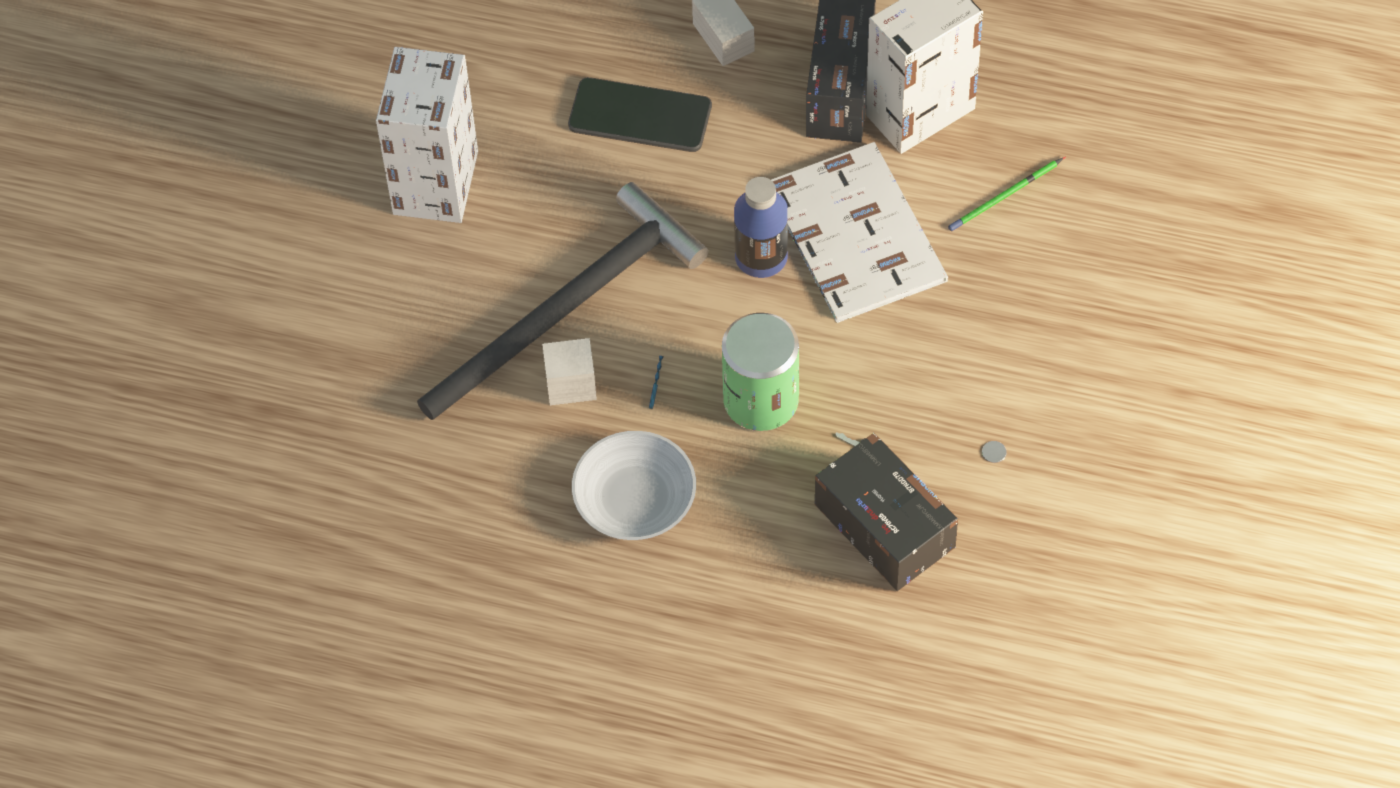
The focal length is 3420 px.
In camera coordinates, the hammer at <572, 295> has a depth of 3.41 metres.
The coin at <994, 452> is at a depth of 3.33 metres.
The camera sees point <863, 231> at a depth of 3.45 metres.
